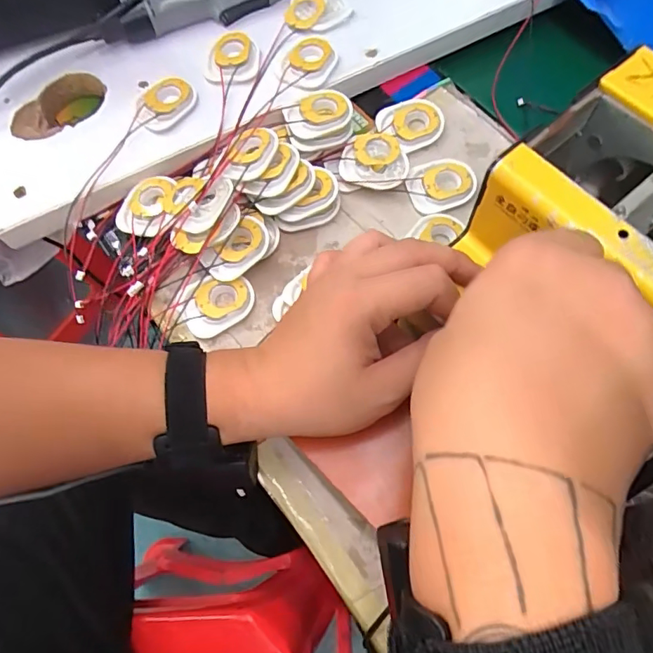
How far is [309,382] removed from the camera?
0.868 ft

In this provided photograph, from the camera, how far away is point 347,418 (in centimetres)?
27.0

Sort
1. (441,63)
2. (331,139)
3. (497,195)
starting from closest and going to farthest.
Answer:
(497,195), (331,139), (441,63)

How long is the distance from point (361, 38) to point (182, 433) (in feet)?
1.41

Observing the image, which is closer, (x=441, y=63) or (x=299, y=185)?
(x=299, y=185)

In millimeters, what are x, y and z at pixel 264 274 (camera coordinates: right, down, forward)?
(-51, -43, 404)

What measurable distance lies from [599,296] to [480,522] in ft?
0.28

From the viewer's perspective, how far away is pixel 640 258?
0.754ft

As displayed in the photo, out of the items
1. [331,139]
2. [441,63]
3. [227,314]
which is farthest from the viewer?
[441,63]

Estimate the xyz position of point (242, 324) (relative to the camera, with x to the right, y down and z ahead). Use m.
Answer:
(-0.066, -0.001, 0.386)

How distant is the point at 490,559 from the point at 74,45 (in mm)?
540

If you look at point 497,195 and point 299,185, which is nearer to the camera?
point 497,195

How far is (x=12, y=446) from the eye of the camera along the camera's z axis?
26.4 cm

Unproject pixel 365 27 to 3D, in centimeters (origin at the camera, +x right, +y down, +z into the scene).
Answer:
(3.9, -29.6, 48.9)

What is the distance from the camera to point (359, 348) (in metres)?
0.26

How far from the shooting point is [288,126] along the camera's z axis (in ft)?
1.38

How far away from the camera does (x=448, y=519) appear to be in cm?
14.5

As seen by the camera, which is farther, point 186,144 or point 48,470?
point 186,144

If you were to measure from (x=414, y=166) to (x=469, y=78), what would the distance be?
151 millimetres

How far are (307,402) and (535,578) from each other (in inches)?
5.94

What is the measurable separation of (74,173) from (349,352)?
0.31 metres

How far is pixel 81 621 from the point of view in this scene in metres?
0.41

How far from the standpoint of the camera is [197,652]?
1.564 feet
